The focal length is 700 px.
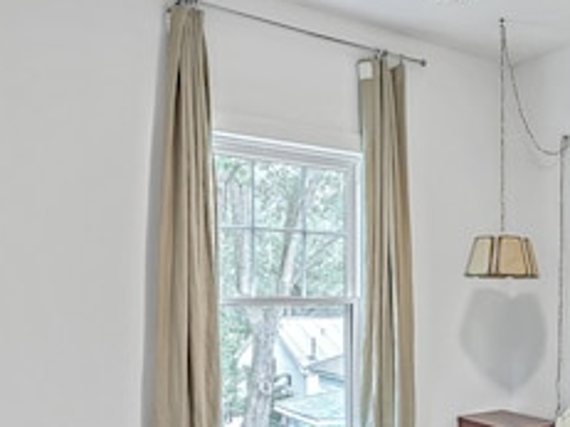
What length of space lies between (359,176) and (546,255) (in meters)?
1.25

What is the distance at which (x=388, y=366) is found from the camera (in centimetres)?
363

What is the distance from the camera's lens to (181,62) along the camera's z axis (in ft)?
11.1

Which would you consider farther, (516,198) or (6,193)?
(516,198)

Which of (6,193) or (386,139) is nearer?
(6,193)

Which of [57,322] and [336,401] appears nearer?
[57,322]

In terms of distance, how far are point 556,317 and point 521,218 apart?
2.16 feet

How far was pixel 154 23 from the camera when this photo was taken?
3468mm

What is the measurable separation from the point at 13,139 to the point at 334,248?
149 centimetres

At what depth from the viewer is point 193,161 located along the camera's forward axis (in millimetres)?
3329

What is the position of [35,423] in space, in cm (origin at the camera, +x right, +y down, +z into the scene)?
(-95, 86, 310)

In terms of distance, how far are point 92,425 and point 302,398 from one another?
1.01 meters

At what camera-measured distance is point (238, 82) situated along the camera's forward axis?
3.60m

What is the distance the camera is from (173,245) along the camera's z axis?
327 centimetres

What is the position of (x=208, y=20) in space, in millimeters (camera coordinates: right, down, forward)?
(-297, -866, 3578)

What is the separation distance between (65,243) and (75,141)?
1.38ft

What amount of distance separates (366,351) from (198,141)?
1.30m

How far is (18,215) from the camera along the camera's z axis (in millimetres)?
3164

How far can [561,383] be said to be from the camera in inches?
150

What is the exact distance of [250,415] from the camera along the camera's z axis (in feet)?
11.7

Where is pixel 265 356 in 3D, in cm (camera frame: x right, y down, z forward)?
(-8, 73, 363)
